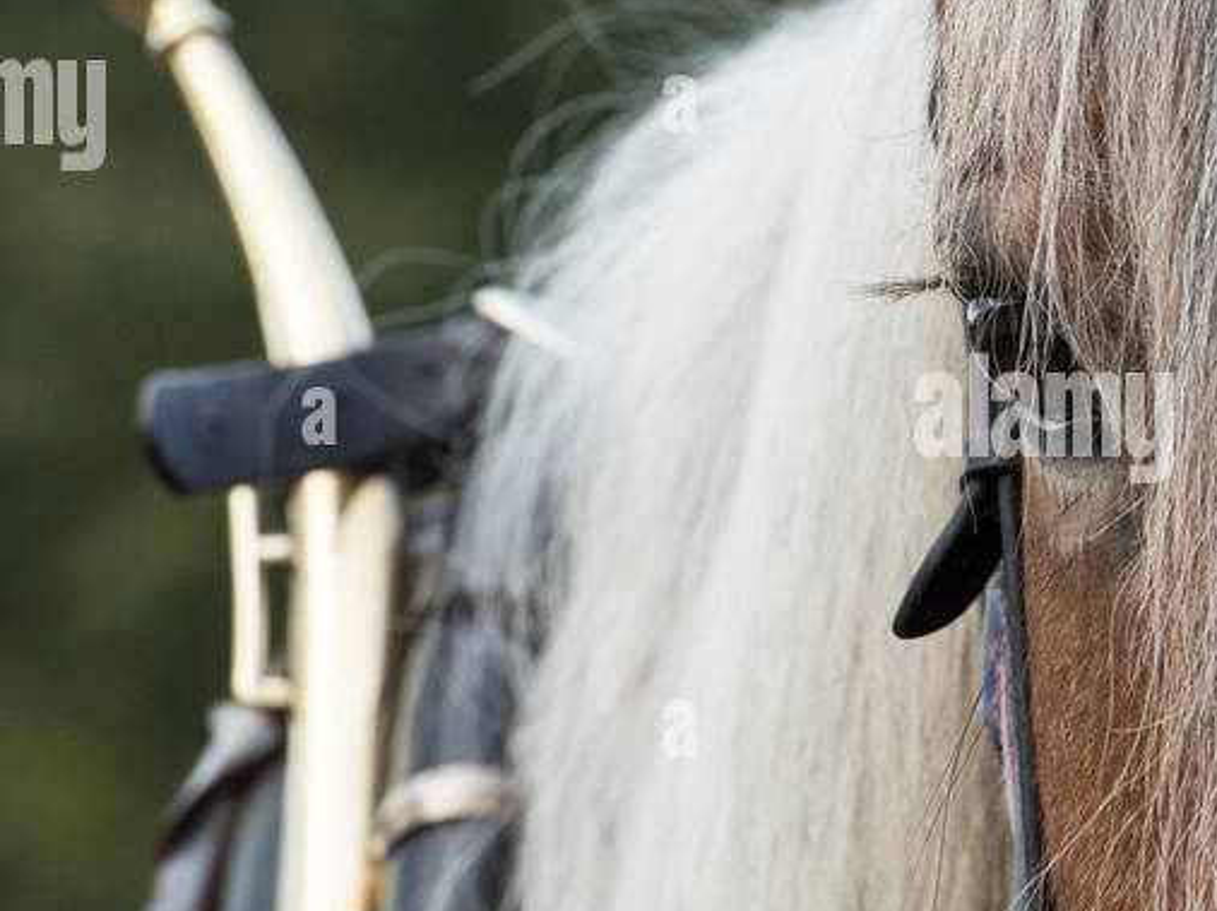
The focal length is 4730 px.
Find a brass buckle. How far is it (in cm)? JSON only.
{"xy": [251, 602], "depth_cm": 155.5}
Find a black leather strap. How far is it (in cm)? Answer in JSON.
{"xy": [323, 412], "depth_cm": 154.5}
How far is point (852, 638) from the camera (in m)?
1.283
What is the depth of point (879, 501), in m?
1.280
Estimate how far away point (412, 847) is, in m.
1.472
